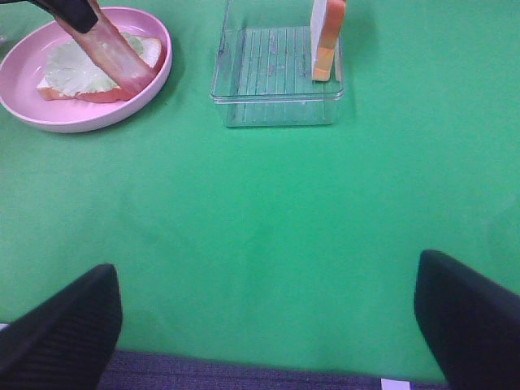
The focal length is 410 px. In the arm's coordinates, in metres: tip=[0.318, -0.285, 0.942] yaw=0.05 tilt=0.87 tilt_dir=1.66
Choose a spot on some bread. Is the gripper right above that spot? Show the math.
Bread: pixel (327, 16)
Going straight down, the gripper lands at: (266, 358)
Offset right in the image ~ 0.063 m
Offset up in the image ~ 0.294 m
Image right, in the arm's axes = (cos(yaw), sin(yaw)) = (cos(0.05), sin(0.05)) = (0.999, 0.050)
Image up, in the arm's axes = (-sin(yaw), cos(yaw)) = (-0.050, 0.999)
Move = offset right * image right + offset up * image up = 0.063 * (0.999, 0.050) + 0.294 * (-0.050, 0.999) = (0.048, 0.297) m
Target = tip + move = (0.318, -0.285) + (0.048, 0.297) = (0.366, 0.012) m
Length of the move = sqrt(0.048**2 + 0.297**2) = 0.301 m
Lined up (within 0.02 m)? 0.301 >= 0.02, so no
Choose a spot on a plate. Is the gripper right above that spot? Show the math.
Plate: pixel (75, 115)
Going straight down, the gripper lands at: (266, 358)
Offset right in the image ~ -0.211 m
Offset up in the image ~ 0.254 m
Image right, in the arm's axes = (cos(yaw), sin(yaw)) = (cos(0.05), sin(0.05)) = (0.999, 0.050)
Image up, in the arm's axes = (-sin(yaw), cos(yaw)) = (-0.050, 0.999)
Move = offset right * image right + offset up * image up = -0.211 * (0.999, 0.050) + 0.254 * (-0.050, 0.999) = (-0.223, 0.243) m
Target = tip + move = (0.318, -0.285) + (-0.223, 0.243) = (0.095, -0.042) m
Length of the move = sqrt((-0.223)**2 + 0.243**2) = 0.330 m
Lined up (within 0.02 m)? 0.330 >= 0.02, so no
